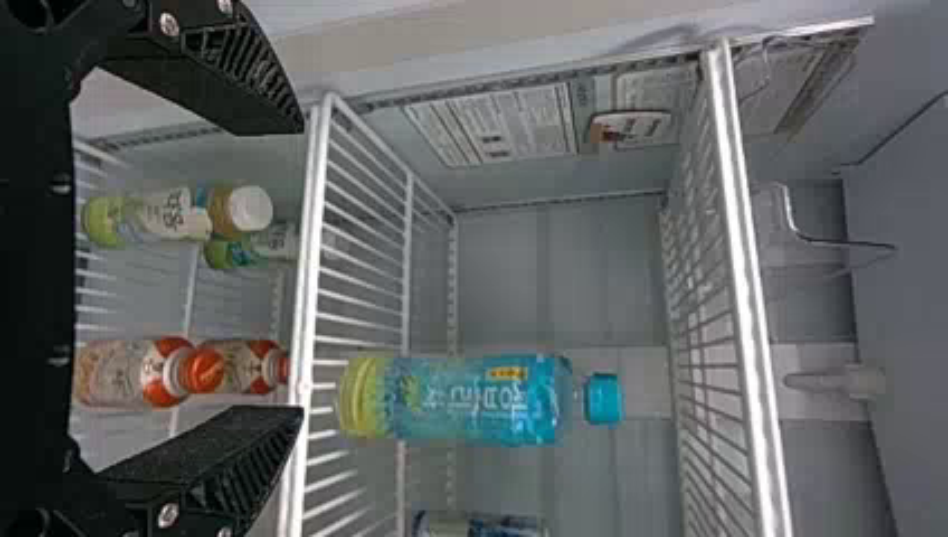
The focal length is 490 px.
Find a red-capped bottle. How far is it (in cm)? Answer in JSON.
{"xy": [139, 374], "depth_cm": 42.1}
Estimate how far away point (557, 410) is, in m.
0.33
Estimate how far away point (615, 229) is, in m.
0.63
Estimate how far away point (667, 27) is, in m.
0.32
